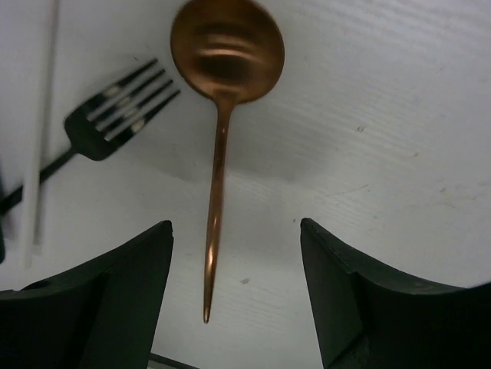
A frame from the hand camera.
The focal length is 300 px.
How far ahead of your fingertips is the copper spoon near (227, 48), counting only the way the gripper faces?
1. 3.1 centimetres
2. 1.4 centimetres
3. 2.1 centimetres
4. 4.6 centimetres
4.
